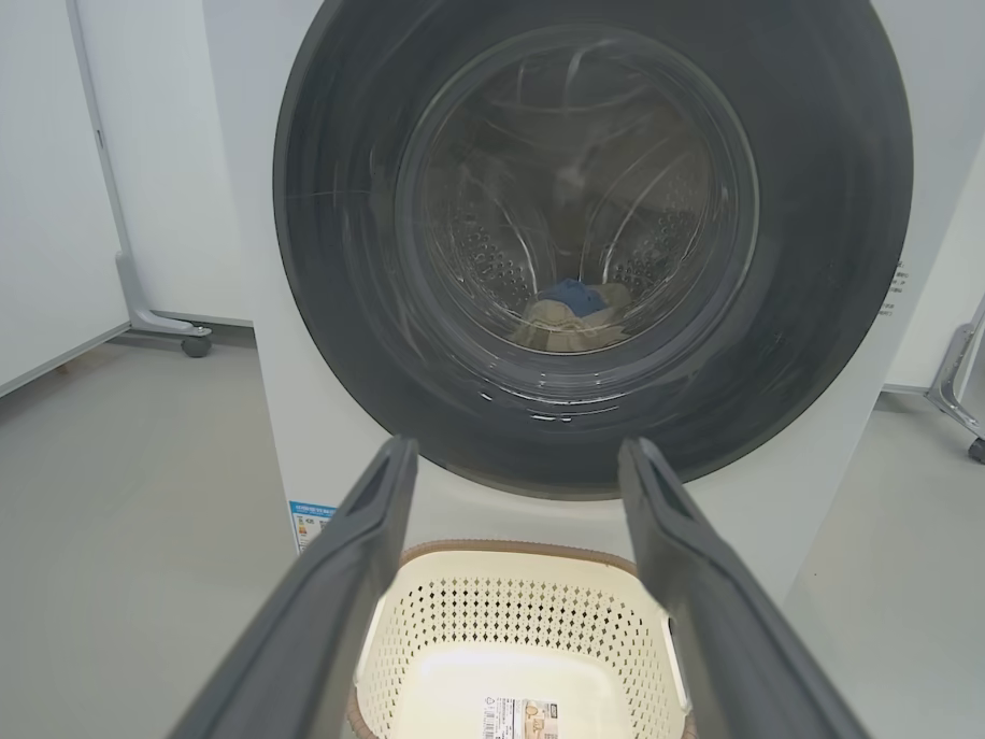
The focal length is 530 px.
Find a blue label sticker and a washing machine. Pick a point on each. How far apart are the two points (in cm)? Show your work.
Blue label sticker: at (303, 512), depth ≈ 60.3 cm
Washing machine: at (724, 154), depth ≈ 40.2 cm
Gap across the image ≈ 52.1 cm
Depth gap = 60.3 − 40.2 = 20.1 cm
Straight-line distance = √(gap across the image² + depth gap²) = √(52.1² + 20.1²) = 55.8 cm
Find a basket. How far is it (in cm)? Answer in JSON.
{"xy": [518, 679], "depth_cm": 56.3}
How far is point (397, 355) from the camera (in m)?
0.472
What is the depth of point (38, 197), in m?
0.896
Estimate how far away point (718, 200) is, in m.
0.425
